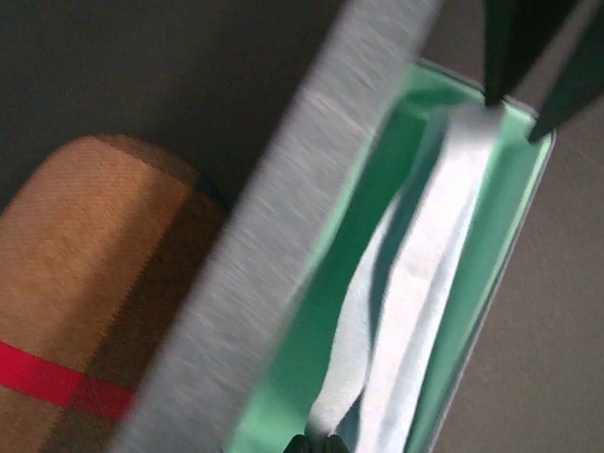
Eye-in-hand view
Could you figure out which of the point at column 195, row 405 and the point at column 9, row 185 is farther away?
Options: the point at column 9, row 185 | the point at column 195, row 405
the point at column 9, row 185
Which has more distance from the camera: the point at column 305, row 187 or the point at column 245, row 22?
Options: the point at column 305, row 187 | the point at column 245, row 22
the point at column 245, row 22
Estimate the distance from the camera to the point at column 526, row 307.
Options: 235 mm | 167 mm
167 mm
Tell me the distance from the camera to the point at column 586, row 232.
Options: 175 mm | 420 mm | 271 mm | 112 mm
175 mm
